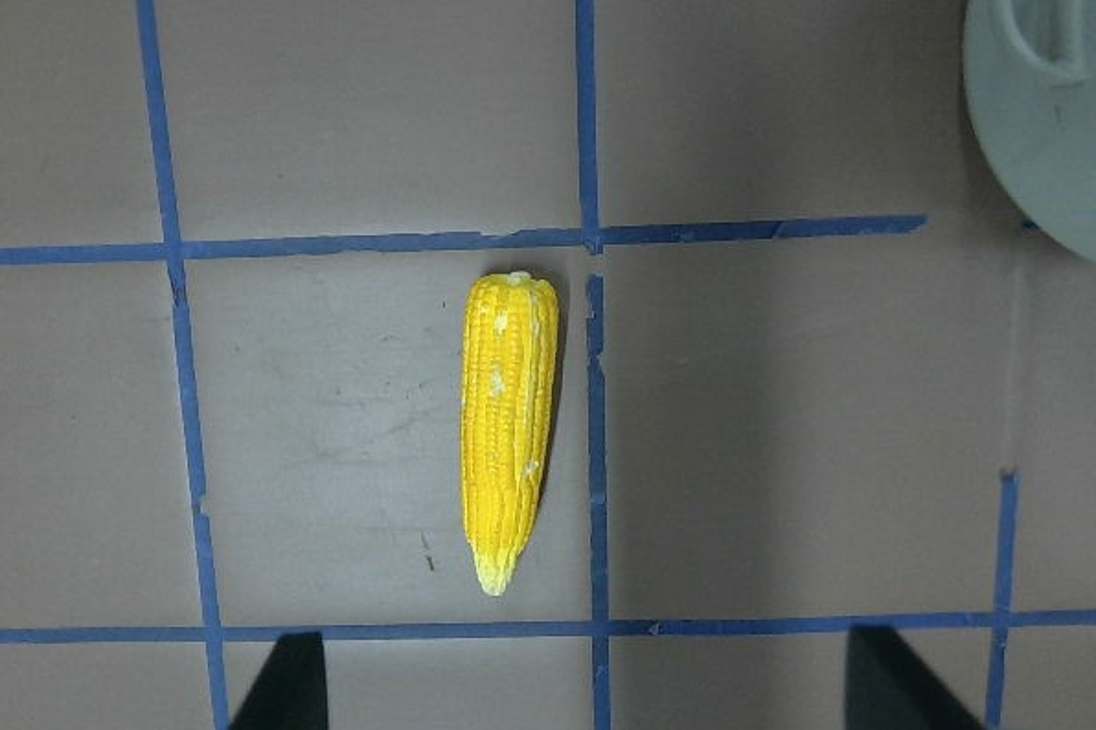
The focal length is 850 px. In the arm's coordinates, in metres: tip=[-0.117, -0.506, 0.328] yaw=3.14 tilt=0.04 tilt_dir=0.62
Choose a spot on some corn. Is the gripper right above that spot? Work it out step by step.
Corn: pixel (510, 331)
Spot straight below the gripper: (555, 375)
Error right in the image ≈ -0.023 m
Error up in the image ≈ 0.026 m
Image right, in the arm's axes = (cos(yaw), sin(yaw)) = (cos(3.14), sin(3.14)) = (-1.000, 0.002)
Image up, in the arm's axes = (-sin(yaw), cos(yaw)) = (-0.002, -1.000)
Move = error right * image right + error up * image up = -0.023 * (-1.000, 0.002) + 0.026 * (-0.002, -1.000) = (0.023, -0.026) m
New position = tip + move = (-0.117, -0.506) + (0.023, -0.026) = (-0.094, -0.532) m
Distance to move = sqrt(0.023^2 + (-0.026)^2) = 0.035 m
Lined up (within 0.02 m)? 0.035 >= 0.02, so no
